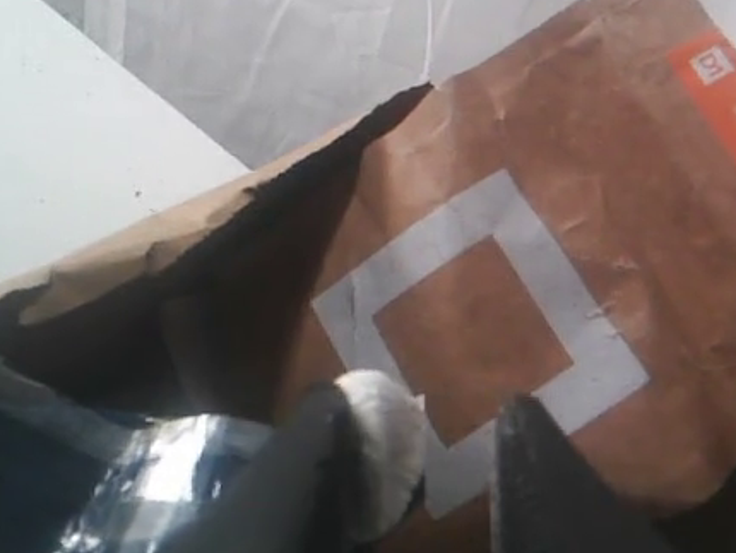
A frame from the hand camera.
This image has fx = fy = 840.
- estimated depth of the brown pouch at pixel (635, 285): 8.2 in
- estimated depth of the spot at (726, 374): 7.9 in
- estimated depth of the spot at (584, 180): 8.4 in
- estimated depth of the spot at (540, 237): 8.4 in
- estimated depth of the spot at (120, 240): 7.7 in
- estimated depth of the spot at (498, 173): 8.6 in
